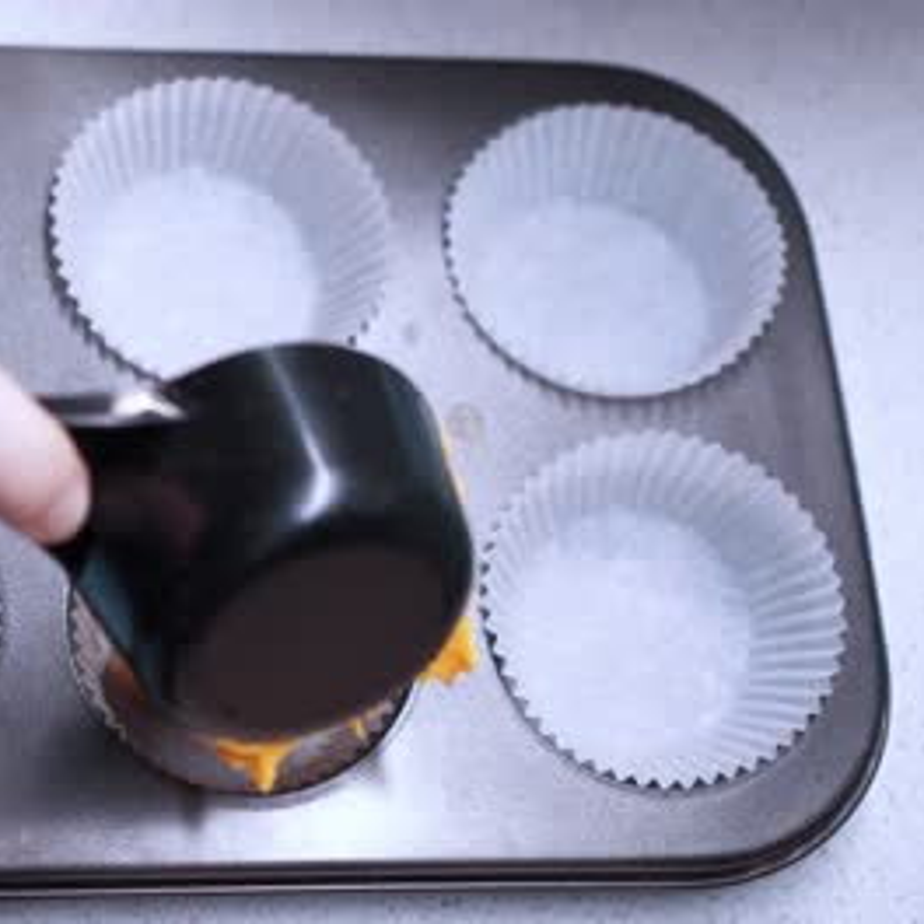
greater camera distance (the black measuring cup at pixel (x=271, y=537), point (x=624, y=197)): Point (x=624, y=197).
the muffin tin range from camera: 21.3 inches.
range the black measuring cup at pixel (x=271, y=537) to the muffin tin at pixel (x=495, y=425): 4.9 inches.
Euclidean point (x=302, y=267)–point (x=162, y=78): 2.0 inches.
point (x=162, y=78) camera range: 21.9 inches.
